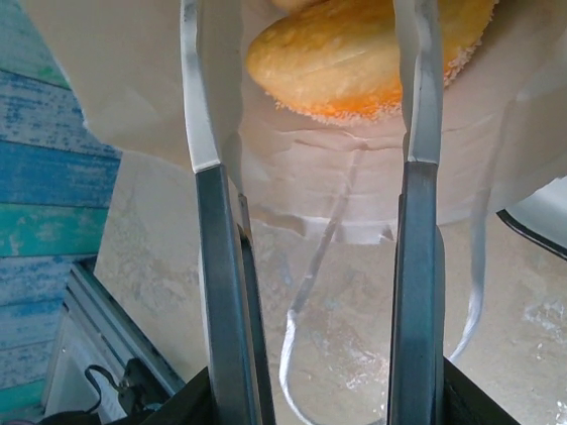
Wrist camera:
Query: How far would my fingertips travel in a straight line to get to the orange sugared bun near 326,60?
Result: 5 in
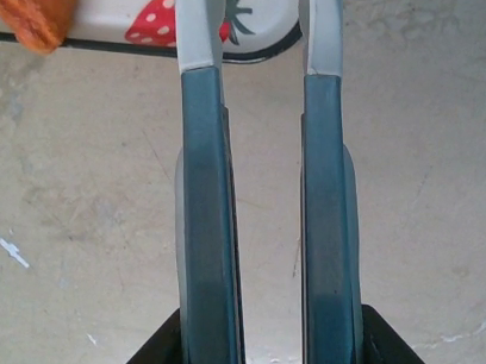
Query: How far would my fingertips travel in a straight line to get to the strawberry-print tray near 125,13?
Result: 11 in
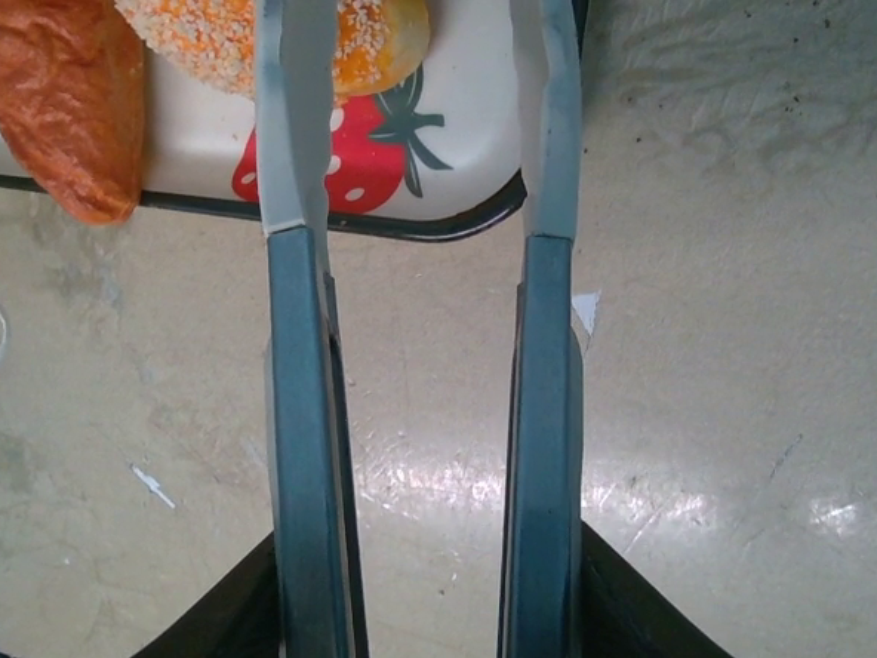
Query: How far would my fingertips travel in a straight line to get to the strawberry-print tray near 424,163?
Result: 6 in
